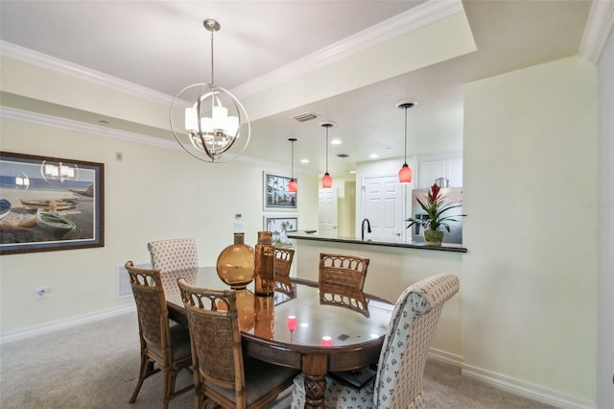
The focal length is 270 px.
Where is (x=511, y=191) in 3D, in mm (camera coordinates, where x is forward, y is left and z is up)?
(2129, -1617, 102)

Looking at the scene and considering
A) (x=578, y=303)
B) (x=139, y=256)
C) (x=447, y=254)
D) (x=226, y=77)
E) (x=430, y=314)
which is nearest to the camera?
(x=430, y=314)

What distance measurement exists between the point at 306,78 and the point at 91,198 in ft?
9.87

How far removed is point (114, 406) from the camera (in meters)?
1.89

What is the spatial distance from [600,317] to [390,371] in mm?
1628

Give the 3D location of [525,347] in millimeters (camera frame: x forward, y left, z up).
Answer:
(2055, -1663, -1085)

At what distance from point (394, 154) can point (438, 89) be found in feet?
8.79

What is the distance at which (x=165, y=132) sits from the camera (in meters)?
3.58

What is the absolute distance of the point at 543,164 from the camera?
2.01m

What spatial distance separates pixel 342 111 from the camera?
112 inches

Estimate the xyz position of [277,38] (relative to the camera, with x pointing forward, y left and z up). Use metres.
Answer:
(2.29, 0.25, 1.41)

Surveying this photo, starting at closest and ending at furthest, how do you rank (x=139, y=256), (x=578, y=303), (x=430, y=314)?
(x=430, y=314), (x=578, y=303), (x=139, y=256)

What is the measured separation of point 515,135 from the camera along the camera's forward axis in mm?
2113

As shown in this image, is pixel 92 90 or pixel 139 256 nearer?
pixel 92 90

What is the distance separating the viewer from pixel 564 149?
193 cm

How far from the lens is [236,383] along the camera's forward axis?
51.3 inches

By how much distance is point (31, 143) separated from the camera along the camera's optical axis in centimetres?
298

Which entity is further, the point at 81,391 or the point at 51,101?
the point at 51,101

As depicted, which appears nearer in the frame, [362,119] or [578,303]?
[578,303]

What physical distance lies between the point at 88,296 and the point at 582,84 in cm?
529

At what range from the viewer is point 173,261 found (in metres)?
2.70

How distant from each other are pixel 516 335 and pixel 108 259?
4475 mm

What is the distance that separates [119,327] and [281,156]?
3.63 m
